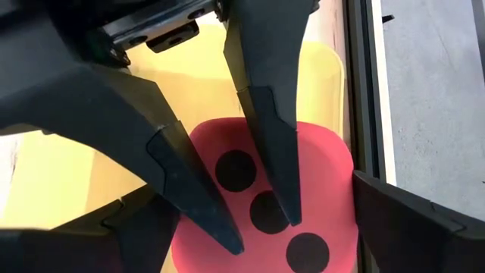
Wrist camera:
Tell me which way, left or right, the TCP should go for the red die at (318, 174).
Right.
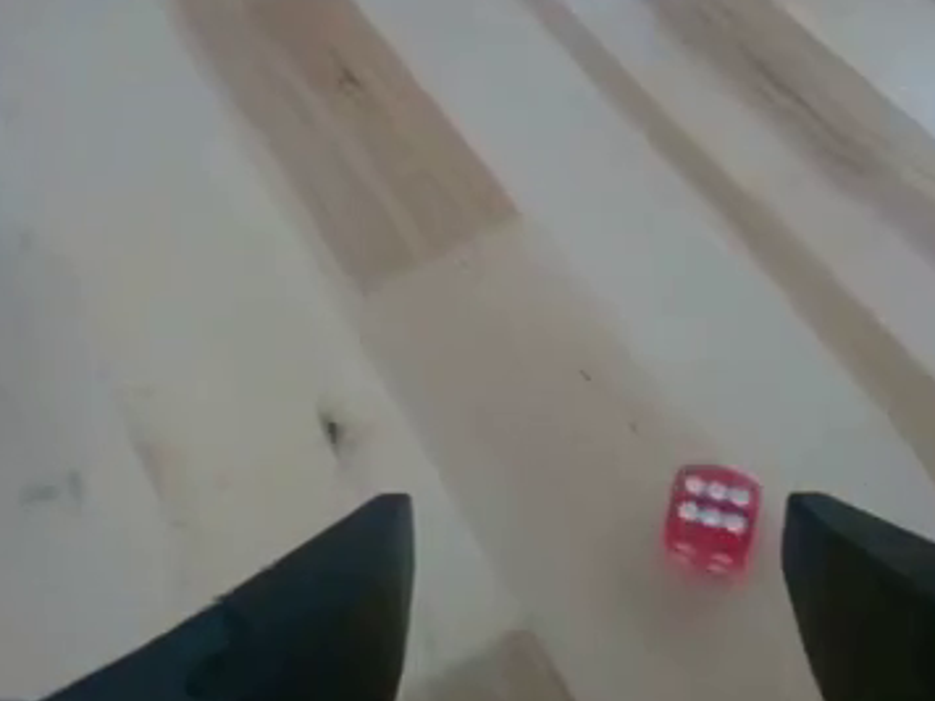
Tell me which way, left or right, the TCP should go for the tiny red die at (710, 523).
Right.
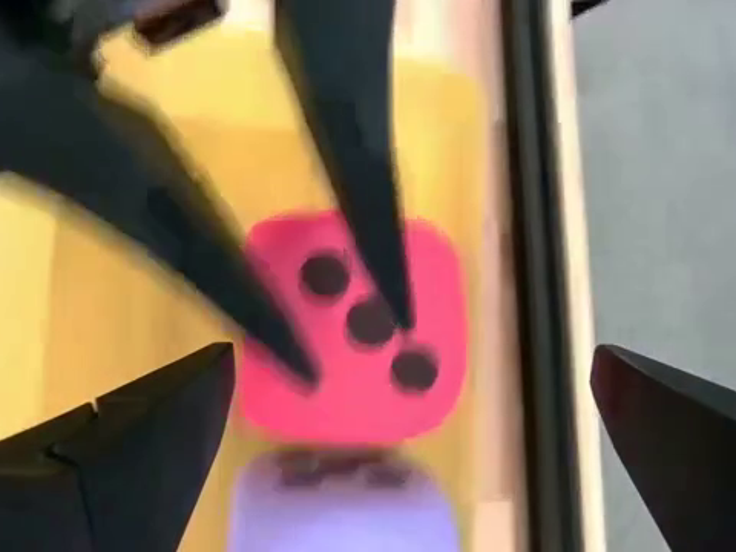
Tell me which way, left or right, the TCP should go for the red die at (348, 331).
Left.
